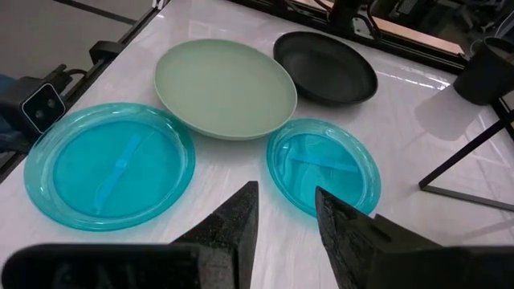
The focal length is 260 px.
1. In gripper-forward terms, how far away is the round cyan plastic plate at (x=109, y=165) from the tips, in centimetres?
The along-axis distance from the fingertips to the round cyan plastic plate at (x=109, y=165) works out to 15.6 centimetres.
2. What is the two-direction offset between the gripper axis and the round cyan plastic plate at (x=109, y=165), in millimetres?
The in-plane displacement from the gripper axis to the round cyan plastic plate at (x=109, y=165) amounts to 171 millimetres left and 62 millimetres down.
